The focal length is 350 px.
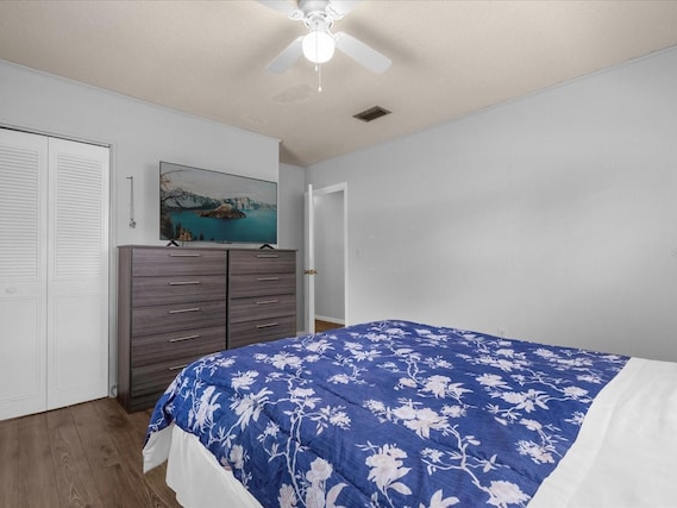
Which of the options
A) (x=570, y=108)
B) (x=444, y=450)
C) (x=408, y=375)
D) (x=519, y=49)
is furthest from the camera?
(x=570, y=108)

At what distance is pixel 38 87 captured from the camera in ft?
8.36

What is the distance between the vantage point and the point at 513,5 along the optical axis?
6.22ft

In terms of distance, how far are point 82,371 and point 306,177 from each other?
3563 mm

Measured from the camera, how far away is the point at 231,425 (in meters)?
1.14

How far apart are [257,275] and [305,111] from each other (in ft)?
5.29

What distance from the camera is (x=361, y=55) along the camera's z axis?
2.00 meters

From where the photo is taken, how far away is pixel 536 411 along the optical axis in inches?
40.3

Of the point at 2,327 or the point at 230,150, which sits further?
the point at 230,150

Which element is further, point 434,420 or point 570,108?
point 570,108

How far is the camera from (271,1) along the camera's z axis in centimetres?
165

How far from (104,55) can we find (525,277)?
3.59 meters

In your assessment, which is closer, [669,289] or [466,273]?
[669,289]

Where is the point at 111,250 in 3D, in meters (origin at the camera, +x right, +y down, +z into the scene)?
(-1.89, -0.03, 2.86)

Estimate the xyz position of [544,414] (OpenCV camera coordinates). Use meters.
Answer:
(0.59, 0.46, 1.00)

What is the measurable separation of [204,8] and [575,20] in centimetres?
212

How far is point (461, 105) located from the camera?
3145mm

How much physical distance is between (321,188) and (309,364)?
3702mm

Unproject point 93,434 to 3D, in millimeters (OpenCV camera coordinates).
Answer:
(-1569, 1157, 2207)

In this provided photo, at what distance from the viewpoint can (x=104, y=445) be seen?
208cm

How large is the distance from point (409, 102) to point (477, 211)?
1177 mm

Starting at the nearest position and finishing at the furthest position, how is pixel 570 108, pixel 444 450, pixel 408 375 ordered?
pixel 444 450, pixel 408 375, pixel 570 108

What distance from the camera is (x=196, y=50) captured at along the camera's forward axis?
2283 millimetres
